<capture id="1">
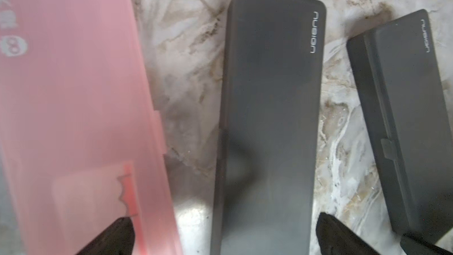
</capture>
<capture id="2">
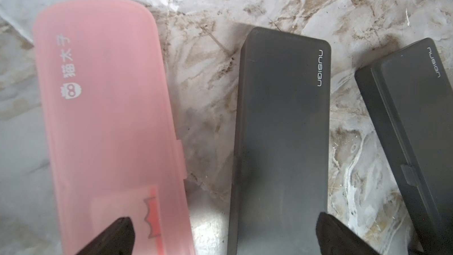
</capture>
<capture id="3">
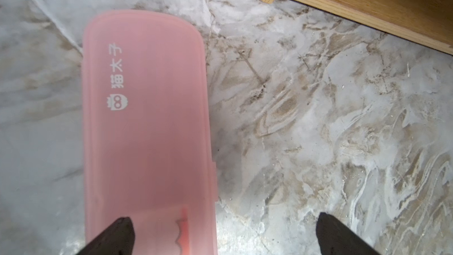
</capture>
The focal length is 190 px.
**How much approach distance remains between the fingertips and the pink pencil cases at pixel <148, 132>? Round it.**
0.04 m

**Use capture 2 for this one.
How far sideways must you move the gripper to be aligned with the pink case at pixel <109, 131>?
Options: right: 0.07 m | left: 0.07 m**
left: 0.07 m

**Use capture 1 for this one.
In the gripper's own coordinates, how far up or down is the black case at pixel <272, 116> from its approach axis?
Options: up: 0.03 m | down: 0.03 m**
up: 0.03 m

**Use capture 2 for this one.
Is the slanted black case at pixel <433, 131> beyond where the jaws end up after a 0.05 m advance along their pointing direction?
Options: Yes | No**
Yes

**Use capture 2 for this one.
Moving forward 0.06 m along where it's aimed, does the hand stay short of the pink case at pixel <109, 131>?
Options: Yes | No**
No

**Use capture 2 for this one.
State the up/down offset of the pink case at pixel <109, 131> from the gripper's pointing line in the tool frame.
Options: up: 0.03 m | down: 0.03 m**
up: 0.03 m

